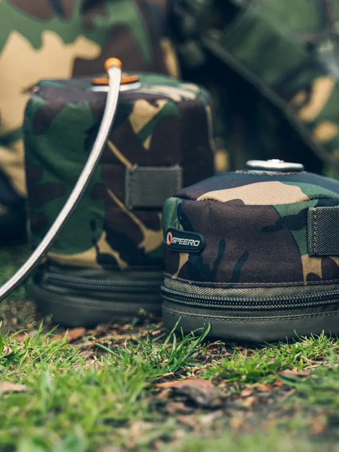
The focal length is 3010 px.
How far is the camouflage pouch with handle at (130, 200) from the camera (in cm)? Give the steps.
Opposite edges: (123, 74), (123, 320)
Real size ≈ 14.3 cm
Size in the image = 320 - 74 = 246 px
Depth = focal length * real size / size in the image = 3010 * 14.3 / 246 = 175.0 cm
